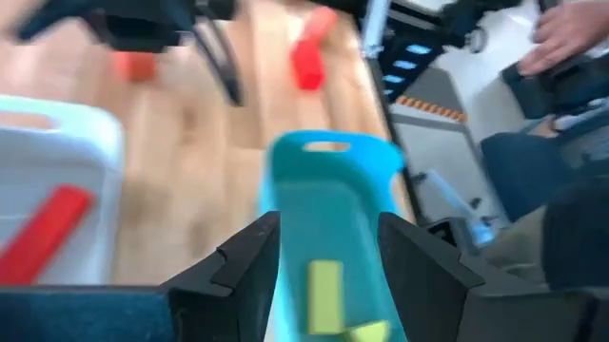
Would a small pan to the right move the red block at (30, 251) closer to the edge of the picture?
yes
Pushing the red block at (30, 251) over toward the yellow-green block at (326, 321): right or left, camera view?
right
